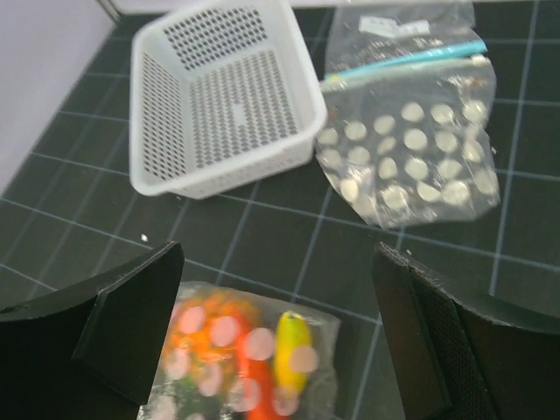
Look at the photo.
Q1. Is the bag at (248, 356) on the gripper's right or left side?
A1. left

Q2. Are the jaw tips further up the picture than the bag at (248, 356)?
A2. yes

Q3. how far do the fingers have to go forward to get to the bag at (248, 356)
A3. 1.2 centimetres

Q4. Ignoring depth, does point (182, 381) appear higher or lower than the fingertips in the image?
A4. lower

